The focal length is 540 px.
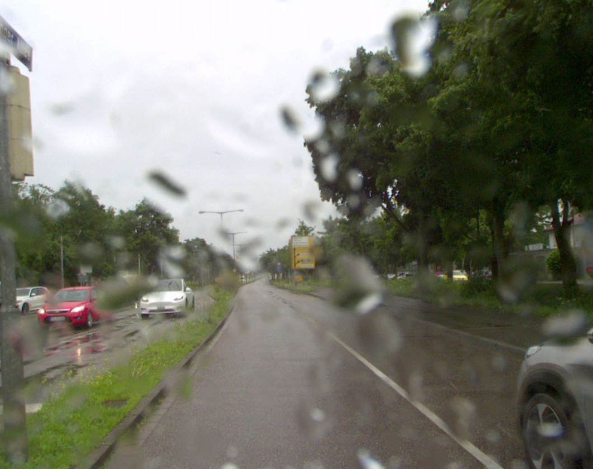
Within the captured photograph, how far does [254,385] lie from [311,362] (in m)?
2.20

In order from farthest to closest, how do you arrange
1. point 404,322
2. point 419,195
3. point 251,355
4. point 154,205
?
point 154,205 → point 419,195 → point 404,322 → point 251,355

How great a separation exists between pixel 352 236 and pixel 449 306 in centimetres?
2907

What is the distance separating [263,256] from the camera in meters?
69.8

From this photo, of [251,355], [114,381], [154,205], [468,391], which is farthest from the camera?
[154,205]

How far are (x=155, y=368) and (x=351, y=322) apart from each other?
36.1 feet

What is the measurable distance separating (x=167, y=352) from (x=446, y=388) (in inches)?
187

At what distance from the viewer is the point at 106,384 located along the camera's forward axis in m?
6.61

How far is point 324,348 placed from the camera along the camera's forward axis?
1151 cm

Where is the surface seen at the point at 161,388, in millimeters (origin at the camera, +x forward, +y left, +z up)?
(6684, 1750, -1949)

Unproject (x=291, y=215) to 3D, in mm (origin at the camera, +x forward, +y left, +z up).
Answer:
(69900, 976, 2322)

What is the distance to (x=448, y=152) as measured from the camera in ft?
65.4

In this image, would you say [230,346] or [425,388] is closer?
[425,388]

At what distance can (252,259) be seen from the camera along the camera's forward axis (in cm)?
6286

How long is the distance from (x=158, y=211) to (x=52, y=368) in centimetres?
6561

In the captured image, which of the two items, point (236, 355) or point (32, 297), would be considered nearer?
point (236, 355)

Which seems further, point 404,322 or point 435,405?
point 404,322

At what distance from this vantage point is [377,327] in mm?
16006

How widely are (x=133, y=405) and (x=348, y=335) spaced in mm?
8878

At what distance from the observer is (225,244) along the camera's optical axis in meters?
62.7

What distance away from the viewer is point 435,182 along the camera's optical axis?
2219 centimetres

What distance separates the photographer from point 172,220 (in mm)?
66551

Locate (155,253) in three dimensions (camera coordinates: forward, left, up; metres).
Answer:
(66.18, 17.81, -2.41)
